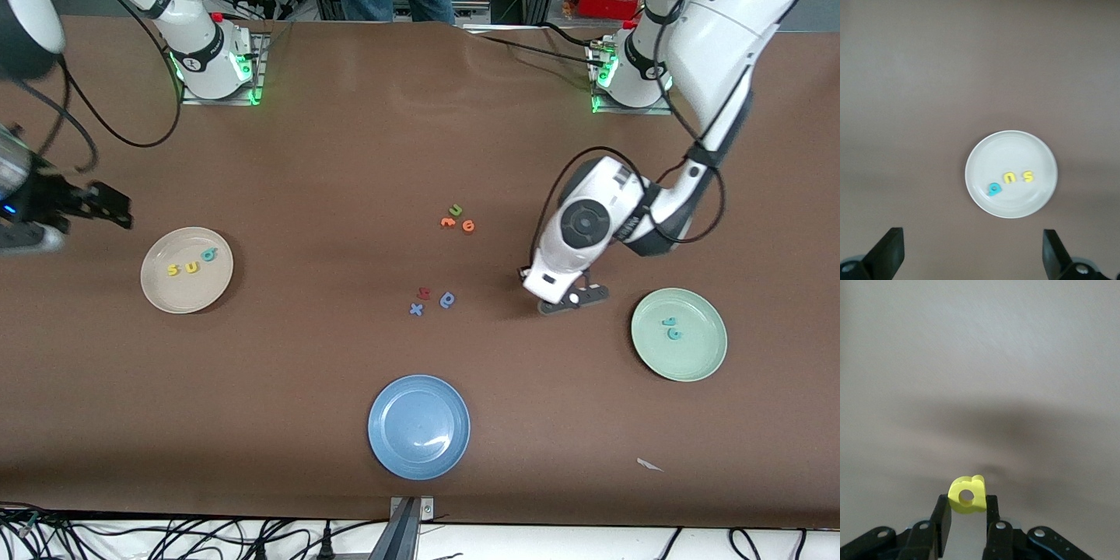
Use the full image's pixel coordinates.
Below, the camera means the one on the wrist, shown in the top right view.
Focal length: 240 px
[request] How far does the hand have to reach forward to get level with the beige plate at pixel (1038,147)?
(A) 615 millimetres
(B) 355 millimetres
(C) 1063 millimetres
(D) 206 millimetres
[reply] B
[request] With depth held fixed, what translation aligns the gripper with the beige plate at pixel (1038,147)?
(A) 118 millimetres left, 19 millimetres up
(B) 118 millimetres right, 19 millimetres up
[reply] B
